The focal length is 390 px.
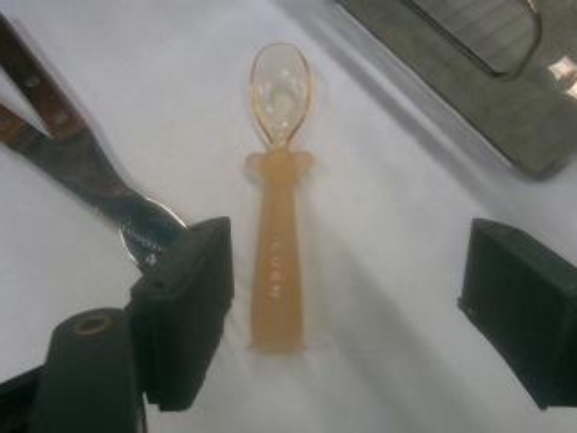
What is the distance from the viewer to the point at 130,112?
186 mm

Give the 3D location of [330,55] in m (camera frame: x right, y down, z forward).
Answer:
(0.021, -0.079, 0.191)

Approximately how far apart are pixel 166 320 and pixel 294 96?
0.139 metres

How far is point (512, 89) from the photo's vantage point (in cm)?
13.7

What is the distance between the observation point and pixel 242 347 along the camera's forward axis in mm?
142

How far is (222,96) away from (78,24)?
0.094 metres

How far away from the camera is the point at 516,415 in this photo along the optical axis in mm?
126

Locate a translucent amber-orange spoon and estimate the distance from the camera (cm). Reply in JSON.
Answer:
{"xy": [276, 193], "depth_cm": 15.4}

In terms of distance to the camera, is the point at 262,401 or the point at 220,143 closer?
the point at 262,401

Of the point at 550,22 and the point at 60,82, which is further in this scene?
the point at 60,82

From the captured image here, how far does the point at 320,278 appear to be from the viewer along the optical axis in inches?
5.87

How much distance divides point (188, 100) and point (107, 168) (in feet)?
0.159

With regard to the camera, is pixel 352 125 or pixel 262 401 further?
pixel 352 125

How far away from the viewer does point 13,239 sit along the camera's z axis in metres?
0.165

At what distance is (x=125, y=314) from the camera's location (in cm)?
6.8

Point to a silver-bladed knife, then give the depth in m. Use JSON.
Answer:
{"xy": [31, 136], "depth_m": 0.175}

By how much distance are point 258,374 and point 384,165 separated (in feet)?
0.318

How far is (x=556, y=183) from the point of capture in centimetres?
15.6

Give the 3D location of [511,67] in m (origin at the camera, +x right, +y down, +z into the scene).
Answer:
(0.078, -0.052, 0.132)
